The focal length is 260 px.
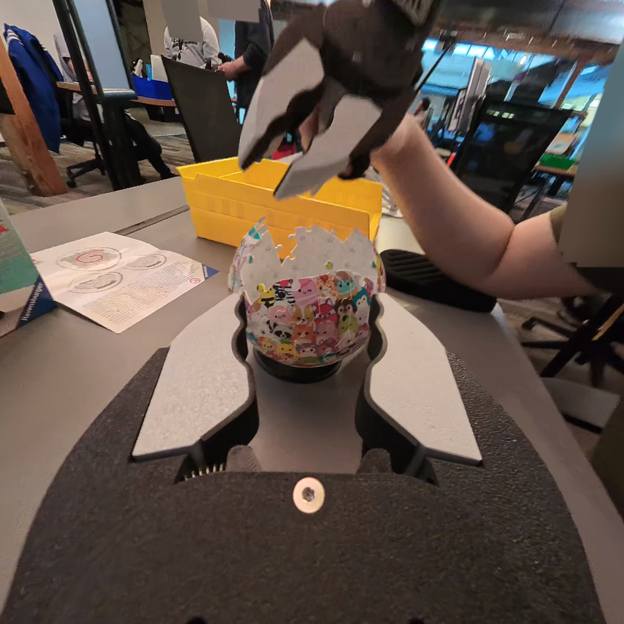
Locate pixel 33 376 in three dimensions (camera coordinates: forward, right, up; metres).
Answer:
(0.201, -0.214, -0.050)

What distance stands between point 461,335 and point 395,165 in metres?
0.213

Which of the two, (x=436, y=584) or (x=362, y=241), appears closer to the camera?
(x=436, y=584)

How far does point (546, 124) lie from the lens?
1.392 m

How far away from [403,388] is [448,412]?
0.013 meters

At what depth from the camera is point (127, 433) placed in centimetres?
6.3

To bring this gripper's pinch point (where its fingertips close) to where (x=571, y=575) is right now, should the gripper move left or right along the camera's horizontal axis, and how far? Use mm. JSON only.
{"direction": "right", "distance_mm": 45}

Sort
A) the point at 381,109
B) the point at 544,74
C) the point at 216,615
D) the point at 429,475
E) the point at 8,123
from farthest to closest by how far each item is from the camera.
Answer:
1. the point at 544,74
2. the point at 8,123
3. the point at 381,109
4. the point at 429,475
5. the point at 216,615

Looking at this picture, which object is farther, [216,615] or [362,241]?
[362,241]

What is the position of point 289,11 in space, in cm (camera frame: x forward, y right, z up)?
(483.6, -41.1, 554.4)

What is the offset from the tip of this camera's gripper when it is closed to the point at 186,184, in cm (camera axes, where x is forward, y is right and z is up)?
(23.5, -18.0, 17.6)

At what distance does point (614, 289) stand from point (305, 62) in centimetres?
36.9

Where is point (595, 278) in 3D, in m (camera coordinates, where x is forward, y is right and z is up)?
(0.279, 0.302, 0.036)

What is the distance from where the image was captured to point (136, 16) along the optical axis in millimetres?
4680

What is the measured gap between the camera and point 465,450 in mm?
61

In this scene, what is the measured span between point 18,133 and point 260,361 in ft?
10.107

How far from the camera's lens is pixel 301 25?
17.2 centimetres

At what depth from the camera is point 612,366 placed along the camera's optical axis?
4.180 feet

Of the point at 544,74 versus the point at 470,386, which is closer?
the point at 470,386

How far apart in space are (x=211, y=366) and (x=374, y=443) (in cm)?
5.4

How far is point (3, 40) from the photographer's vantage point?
1762 millimetres

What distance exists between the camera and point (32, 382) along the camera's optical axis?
0.198m

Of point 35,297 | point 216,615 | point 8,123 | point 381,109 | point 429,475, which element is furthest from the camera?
point 8,123

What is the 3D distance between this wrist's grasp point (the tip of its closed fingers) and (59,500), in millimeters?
114

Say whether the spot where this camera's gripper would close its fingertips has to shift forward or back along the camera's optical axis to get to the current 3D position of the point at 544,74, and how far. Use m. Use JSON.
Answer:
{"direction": "forward", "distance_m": 4.645}

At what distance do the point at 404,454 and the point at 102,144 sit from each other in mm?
2115

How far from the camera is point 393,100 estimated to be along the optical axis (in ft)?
0.598
